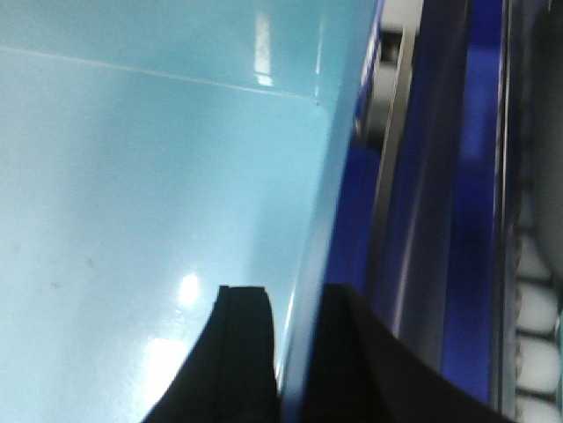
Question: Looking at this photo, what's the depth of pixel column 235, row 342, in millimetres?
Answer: 90 millimetres

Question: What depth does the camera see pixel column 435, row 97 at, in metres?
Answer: 0.337 metres

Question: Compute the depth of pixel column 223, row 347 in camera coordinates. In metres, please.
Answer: 0.088 metres

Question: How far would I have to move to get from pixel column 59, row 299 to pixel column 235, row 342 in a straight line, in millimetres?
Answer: 140 millimetres

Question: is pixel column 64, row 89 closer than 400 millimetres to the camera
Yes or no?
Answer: yes

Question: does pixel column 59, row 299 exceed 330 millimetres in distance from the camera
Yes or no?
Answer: no

